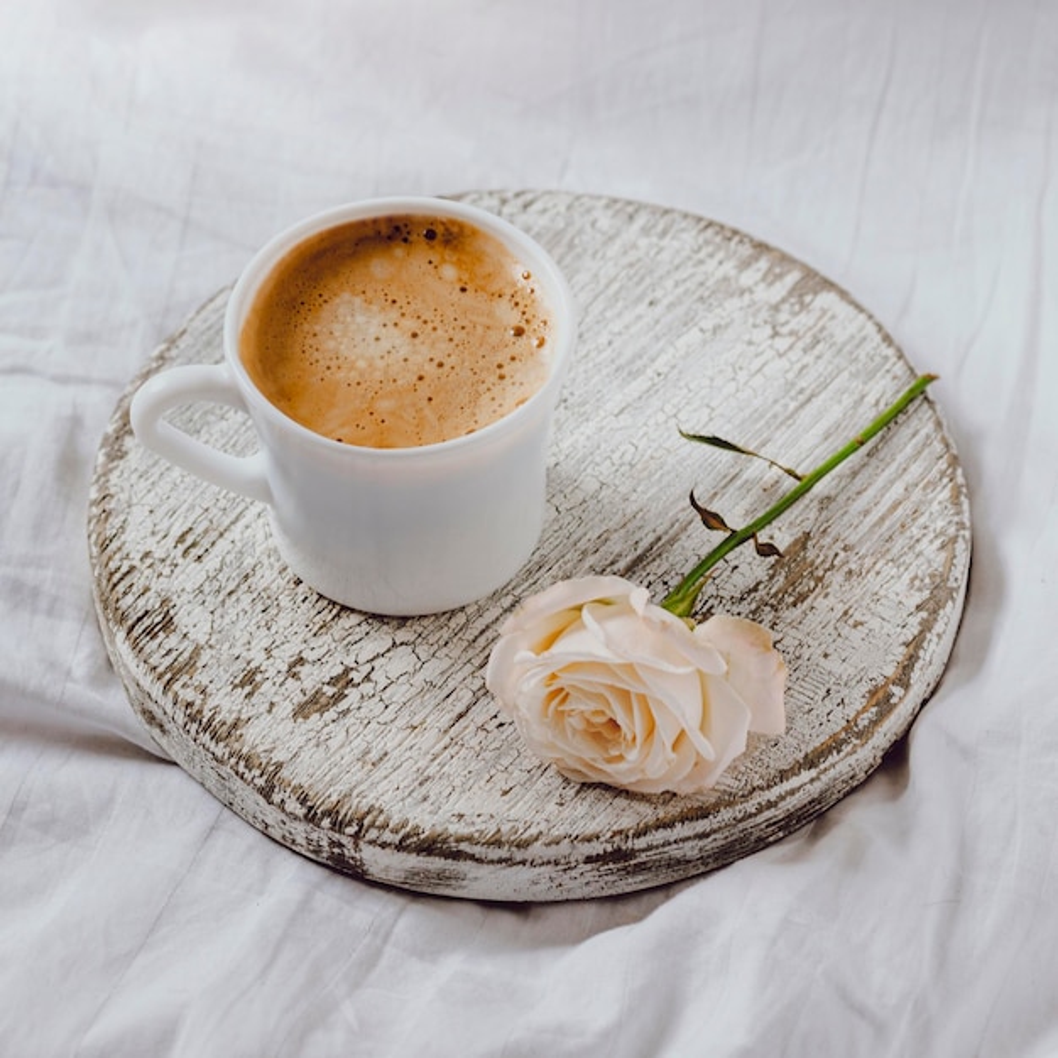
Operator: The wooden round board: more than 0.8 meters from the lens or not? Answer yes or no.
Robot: No
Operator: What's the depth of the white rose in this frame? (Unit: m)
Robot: 0.508 meters
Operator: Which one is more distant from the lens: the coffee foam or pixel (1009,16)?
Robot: Pixel (1009,16)
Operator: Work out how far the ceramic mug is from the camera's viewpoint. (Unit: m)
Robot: 0.528 meters
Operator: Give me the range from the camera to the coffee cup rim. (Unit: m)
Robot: 0.575 meters
